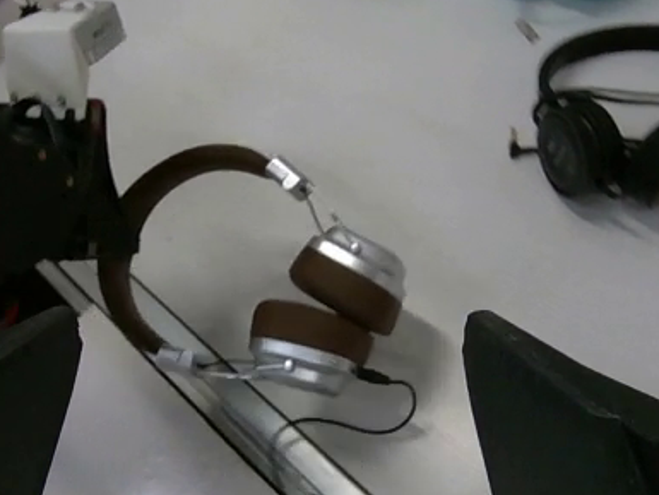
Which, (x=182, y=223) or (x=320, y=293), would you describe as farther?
(x=182, y=223)

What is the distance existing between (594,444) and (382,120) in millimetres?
524

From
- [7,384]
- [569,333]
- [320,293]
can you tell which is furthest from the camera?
[569,333]

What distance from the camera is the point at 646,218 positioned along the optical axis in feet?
1.594

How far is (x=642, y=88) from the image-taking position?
21.05 inches

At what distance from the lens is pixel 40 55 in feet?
1.175

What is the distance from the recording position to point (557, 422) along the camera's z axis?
3.89 inches

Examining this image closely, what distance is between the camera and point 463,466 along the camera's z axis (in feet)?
1.451

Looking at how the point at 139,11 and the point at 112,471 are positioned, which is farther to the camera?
the point at 139,11

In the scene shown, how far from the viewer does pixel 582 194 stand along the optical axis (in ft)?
1.574

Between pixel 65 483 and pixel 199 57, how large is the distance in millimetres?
434

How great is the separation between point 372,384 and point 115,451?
0.677 ft

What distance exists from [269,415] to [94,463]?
0.474ft

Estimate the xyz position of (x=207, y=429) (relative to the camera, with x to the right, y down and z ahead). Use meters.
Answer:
(-0.091, 0.136, 0.500)

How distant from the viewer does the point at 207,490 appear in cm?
47.7

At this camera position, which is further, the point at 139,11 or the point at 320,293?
the point at 139,11

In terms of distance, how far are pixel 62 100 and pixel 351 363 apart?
0.226 meters

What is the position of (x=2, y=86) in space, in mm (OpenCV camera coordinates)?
(-392, -193, 778)

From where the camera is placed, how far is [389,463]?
0.457 metres

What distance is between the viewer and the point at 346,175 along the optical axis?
0.576 meters

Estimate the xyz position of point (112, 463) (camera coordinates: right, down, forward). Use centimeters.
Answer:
(-16.7, 16.5, 50.8)

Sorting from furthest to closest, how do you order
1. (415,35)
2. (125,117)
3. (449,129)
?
(125,117) → (415,35) → (449,129)

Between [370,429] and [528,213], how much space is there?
198mm
